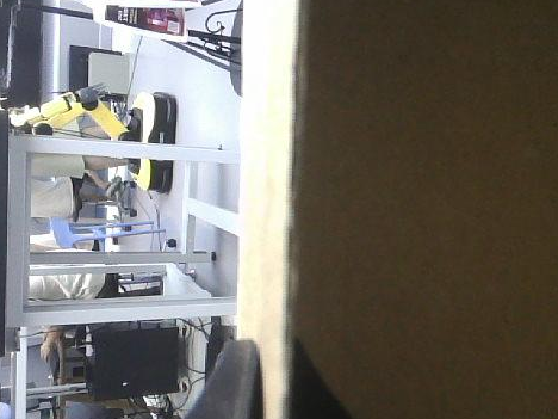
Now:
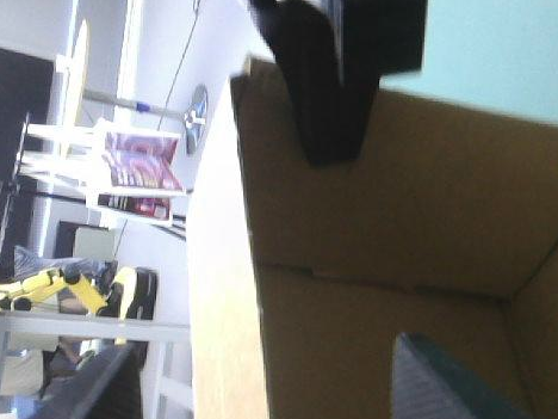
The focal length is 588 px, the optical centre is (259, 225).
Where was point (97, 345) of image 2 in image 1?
[123, 171]
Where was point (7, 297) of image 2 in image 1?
[27, 123]
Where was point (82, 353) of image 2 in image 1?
[110, 180]
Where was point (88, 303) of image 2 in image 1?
[109, 130]
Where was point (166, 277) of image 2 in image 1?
[185, 101]
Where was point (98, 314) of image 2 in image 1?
[120, 139]
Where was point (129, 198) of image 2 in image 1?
[139, 11]
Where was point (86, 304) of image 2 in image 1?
[107, 131]
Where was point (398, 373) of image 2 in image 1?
on the gripper
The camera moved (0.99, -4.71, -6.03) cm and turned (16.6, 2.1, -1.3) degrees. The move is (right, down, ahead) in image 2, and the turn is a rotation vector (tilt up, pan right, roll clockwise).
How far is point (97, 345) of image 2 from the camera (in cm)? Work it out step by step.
Match in image 1: (123, 171)
Lens distortion: small
With the camera's turn undone = (123, 171) rotated by (-16.6, -2.1, 1.3) degrees = (97, 340)
Parallax in y = 340 − 345 = -5 px, too small to triangulate
Depth ≈ 451.1 cm
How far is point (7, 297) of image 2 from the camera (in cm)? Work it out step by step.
Match in image 1: (27, 123)
Lens distortion: small
With the camera's turn undone = (27, 123) rotated by (-16.6, -2.1, 1.3) degrees = (4, 289)
Parallax in y = 289 − 297 = -8 px, too small to triangulate
Depth ≈ 325.6 cm
